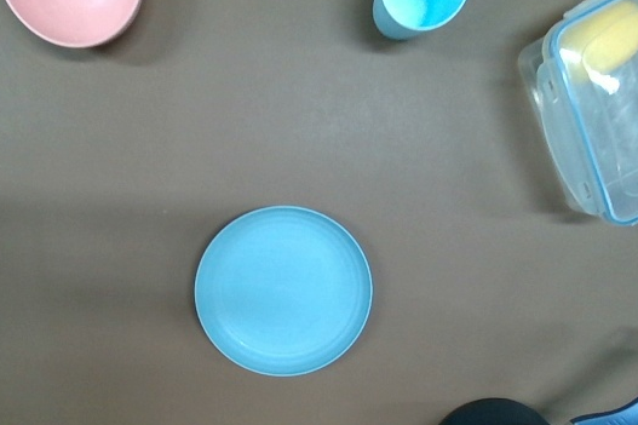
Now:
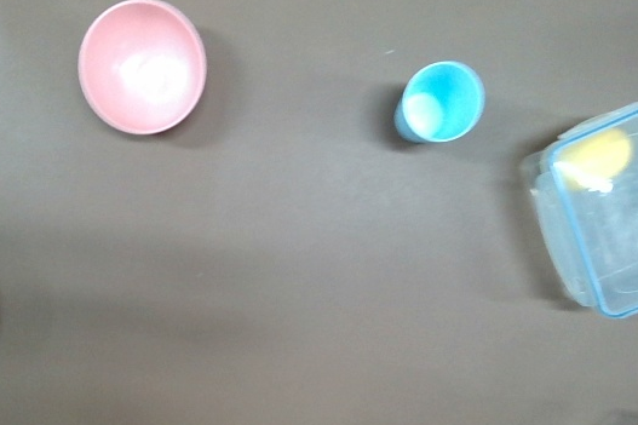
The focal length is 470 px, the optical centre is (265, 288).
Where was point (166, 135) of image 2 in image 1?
[109, 49]
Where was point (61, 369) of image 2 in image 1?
[24, 327]
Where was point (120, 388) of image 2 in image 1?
[90, 342]
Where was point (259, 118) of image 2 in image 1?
[216, 22]
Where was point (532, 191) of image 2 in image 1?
[531, 89]
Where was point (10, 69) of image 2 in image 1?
out of view
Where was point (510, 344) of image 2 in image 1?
[509, 264]
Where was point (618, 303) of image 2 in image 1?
[628, 208]
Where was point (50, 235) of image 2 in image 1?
out of view
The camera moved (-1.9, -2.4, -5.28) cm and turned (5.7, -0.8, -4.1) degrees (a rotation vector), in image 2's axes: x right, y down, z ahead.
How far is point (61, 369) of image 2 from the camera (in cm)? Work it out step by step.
Match in image 1: (24, 327)
Lens distortion: small
Corrected for the turn = (24, 327) rotated by (-5.7, 0.8, 4.1) degrees = (26, 357)
Shift in x = 26 - 61 = -35 px
Pixels from centre = 26 - 265 = -239 px
Depth = (focal length * move right - pixels from centre * move ahead) / shift = (470 * (-1.9) - (-239) * (-5.28)) / (-35) = (-893 - 1261.92) / (-35) = -2154.92 / (-35) = 61.6 cm
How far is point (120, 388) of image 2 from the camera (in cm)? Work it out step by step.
Match in image 1: (90, 342)
Lens distortion: small
Corrected for the turn = (90, 342) rotated by (-5.7, 0.8, 4.1) degrees = (90, 377)
Shift in x = 90 - 120 = -30 px
Pixels from centre = 90 - 265 = -175 px
Depth = (focal length * move right - pixels from centre * move ahead) / shift = (470 * (-1.9) - (-175) * (-5.28)) / (-30) = (-893 - 924) / (-30) = -1817 / (-30) = 60.6 cm
